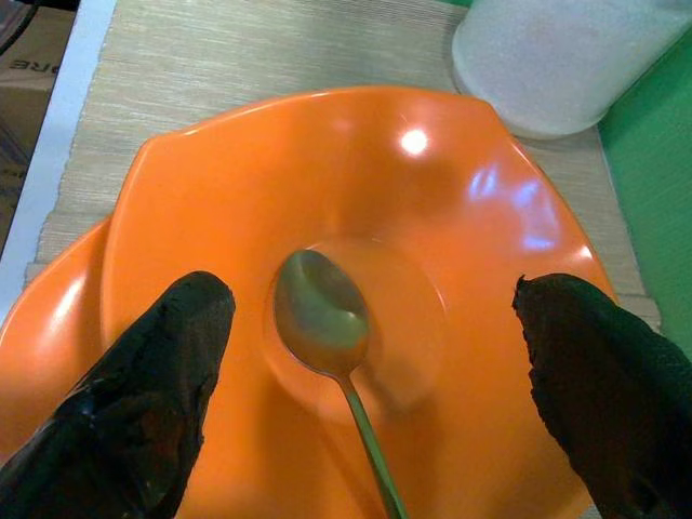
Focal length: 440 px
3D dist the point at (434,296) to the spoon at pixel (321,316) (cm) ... 5
